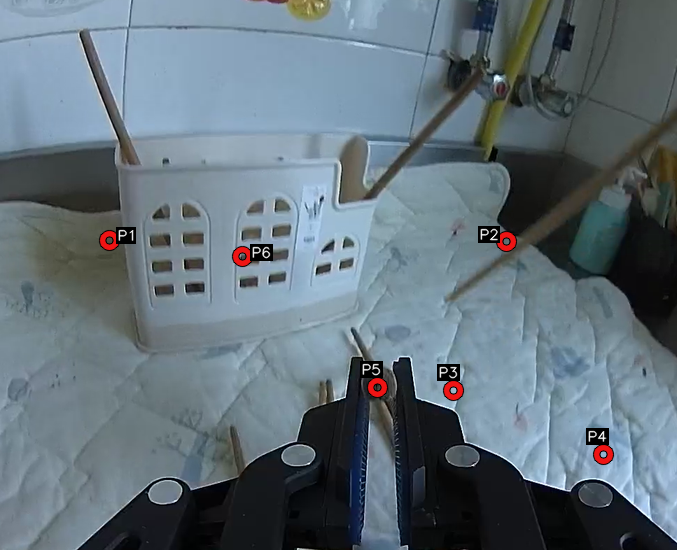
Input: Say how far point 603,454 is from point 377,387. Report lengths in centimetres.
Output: 25.0 cm
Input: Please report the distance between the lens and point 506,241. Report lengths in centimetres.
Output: 56.2 cm
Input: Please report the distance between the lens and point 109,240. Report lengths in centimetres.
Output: 36.6 cm
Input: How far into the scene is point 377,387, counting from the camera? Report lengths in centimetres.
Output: 11.9 cm
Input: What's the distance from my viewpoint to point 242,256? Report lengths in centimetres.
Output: 29.2 cm
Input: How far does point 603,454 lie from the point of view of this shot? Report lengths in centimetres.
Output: 25.6 cm
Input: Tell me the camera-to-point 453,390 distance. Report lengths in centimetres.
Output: 31.1 cm
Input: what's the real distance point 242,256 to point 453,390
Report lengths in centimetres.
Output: 18.3 cm
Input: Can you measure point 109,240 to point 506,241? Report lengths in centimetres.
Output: 48.9 cm
